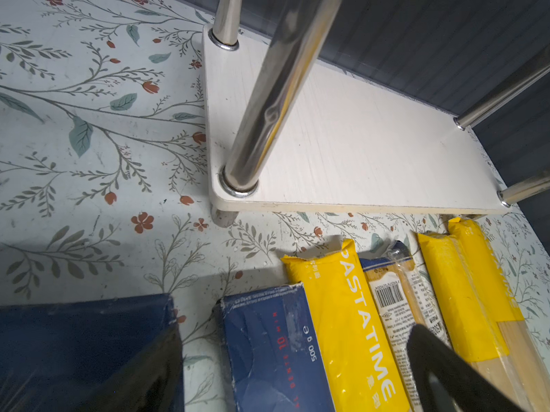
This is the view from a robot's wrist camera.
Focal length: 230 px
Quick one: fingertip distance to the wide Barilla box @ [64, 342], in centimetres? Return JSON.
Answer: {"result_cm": 9.7}
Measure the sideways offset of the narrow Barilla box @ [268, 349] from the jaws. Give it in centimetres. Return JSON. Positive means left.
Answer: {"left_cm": 1.7}
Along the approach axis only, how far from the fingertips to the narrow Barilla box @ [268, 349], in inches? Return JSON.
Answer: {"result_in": 1.6}
